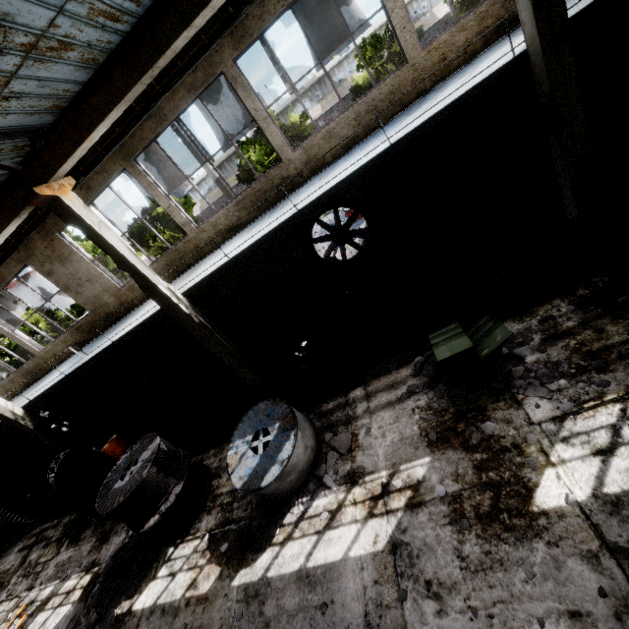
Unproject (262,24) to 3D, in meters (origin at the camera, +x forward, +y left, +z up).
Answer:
(7.73, 1.27, 7.14)

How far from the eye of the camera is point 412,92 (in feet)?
27.8

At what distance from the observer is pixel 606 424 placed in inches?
181

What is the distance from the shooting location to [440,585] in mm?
4430

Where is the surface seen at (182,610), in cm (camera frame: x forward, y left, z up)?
(654, 275, -616)

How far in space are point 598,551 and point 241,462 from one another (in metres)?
6.15

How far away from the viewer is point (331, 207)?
10117 millimetres

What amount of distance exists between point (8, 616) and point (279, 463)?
11.6m

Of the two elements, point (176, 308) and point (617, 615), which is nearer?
point (617, 615)

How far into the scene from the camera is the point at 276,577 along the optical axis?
5.88m

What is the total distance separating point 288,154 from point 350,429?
7.88 meters

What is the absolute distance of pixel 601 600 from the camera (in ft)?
11.6

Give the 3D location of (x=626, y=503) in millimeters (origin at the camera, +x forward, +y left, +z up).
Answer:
(3941, -3911, -2371)

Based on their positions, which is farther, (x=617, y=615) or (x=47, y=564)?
(x=47, y=564)

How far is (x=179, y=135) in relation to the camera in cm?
1306

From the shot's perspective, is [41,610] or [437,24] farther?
[437,24]

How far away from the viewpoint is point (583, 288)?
20.9 feet

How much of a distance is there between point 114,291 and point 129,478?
7.12 metres

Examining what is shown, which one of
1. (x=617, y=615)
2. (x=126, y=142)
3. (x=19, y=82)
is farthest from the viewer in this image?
(x=126, y=142)

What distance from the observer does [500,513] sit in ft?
15.1

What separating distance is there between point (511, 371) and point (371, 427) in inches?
119

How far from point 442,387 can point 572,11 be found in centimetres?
763

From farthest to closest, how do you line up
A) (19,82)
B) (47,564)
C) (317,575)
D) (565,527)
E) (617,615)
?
(47,564) → (19,82) → (317,575) → (565,527) → (617,615)
